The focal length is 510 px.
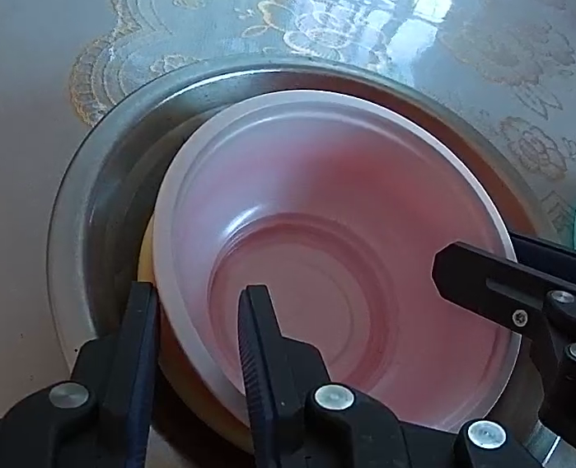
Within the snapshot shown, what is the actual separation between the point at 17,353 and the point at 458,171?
0.162 metres

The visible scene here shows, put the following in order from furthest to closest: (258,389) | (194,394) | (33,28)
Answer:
(33,28)
(194,394)
(258,389)

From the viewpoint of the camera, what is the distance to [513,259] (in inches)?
6.20

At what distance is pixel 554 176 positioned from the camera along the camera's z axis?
0.973 ft

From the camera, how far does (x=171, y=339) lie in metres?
0.114

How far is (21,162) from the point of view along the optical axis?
0.190 m

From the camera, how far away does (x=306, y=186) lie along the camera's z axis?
0.183 meters

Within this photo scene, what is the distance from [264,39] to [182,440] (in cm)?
24.2

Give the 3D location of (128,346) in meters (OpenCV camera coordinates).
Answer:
(-0.030, 0.023, 0.094)

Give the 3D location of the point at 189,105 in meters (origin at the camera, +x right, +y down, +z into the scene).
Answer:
(-0.033, -0.043, 0.164)

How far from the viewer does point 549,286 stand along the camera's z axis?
0.425ft

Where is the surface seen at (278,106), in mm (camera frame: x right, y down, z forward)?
(-2, -40, 158)

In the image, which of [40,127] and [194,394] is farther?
[40,127]

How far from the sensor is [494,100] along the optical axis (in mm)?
326

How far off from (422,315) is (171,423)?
97mm

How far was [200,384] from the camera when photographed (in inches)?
4.31

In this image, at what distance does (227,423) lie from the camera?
0.109 m

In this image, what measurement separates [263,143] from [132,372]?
9.6 cm

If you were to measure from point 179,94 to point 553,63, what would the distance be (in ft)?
1.274

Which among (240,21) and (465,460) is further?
(240,21)

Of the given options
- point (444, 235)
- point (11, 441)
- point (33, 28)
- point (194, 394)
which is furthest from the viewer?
point (33, 28)

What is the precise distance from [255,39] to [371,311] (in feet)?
0.595

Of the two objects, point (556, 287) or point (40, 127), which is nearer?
point (556, 287)
